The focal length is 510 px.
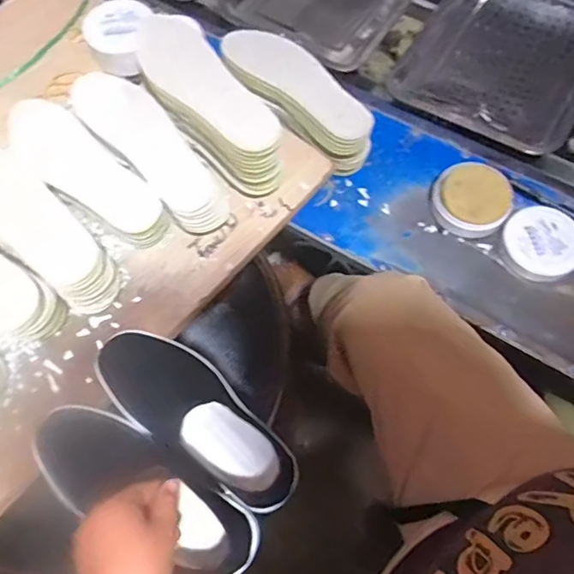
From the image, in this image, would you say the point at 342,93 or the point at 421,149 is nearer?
the point at 342,93

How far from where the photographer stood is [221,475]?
55.2 centimetres

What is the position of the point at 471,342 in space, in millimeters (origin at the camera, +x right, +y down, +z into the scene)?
(208, 62, 575)

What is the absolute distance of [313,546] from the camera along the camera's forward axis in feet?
3.590

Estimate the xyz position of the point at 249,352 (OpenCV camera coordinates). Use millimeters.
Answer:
(-80, 141, 1098)

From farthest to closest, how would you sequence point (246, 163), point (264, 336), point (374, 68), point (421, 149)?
point (374, 68)
point (264, 336)
point (421, 149)
point (246, 163)

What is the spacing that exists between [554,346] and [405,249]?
0.734ft

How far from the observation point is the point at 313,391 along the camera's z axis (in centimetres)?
109.5

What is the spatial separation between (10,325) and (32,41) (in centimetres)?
46.6

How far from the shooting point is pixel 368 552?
1097 mm

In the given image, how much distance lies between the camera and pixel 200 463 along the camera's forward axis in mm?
551

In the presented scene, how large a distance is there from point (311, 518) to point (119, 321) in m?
0.721

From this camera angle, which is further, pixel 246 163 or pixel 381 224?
pixel 381 224

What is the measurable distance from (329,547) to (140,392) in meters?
0.738

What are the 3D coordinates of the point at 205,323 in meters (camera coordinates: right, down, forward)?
(-0.171, 0.076, 1.064)

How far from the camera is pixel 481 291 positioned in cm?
67.6

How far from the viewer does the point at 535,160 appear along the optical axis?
0.714 metres

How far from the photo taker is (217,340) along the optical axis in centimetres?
106.8

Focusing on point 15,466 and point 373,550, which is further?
point 373,550

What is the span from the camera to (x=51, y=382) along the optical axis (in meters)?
0.591

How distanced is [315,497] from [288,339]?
359 millimetres

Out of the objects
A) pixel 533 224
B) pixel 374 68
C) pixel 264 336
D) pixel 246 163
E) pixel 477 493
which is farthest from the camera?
pixel 374 68

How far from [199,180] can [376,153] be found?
0.979 feet
